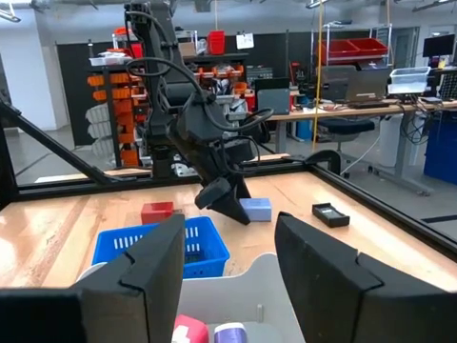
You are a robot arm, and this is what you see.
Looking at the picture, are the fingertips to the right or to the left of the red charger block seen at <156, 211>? Right.
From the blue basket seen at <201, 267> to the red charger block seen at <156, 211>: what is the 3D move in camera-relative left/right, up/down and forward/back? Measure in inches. Left by 3.0 inches, up by 1.4 inches and forward by 8.0 inches.
